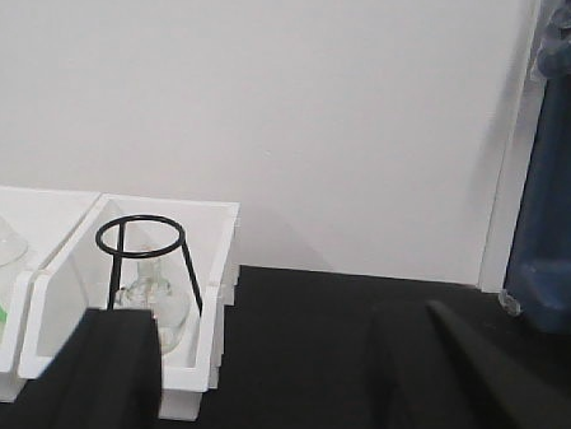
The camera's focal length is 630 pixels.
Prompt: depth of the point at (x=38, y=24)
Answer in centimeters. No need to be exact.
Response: 68 cm

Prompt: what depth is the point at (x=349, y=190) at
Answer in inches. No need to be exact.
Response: 29 in

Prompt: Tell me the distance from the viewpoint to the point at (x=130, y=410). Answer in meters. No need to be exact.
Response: 0.09 m

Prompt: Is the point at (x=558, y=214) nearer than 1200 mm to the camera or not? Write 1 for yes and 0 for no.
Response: 1

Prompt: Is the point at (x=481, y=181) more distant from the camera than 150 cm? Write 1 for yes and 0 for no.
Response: 0

